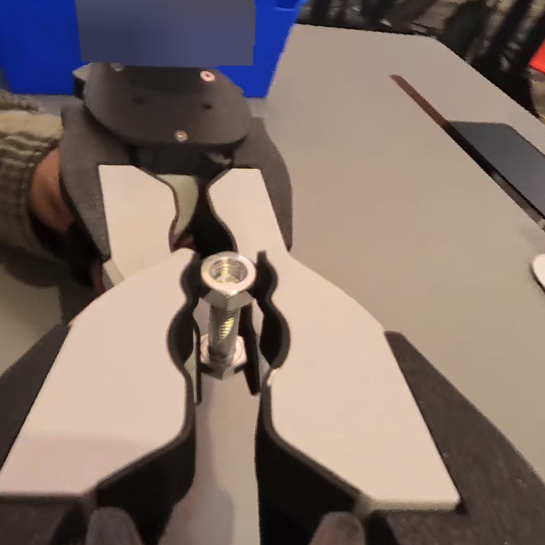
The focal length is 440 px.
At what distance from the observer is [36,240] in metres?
0.241

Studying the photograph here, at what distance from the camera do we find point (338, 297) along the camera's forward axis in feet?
0.352

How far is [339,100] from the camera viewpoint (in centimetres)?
55.1

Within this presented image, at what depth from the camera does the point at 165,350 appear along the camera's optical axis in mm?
86

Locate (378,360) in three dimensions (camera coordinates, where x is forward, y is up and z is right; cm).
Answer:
(8.9, -1.8, 2.0)

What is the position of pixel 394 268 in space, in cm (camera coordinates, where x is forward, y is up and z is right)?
(36.1, 0.2, 9.4)

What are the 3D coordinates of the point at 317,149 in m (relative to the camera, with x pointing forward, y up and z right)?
(0.460, 0.124, 0.043)

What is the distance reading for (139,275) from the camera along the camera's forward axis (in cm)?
10.8

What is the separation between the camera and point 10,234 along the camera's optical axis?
0.247m

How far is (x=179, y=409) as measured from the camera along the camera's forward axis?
7.4cm

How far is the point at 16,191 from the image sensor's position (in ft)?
0.759

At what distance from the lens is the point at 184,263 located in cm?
11.6
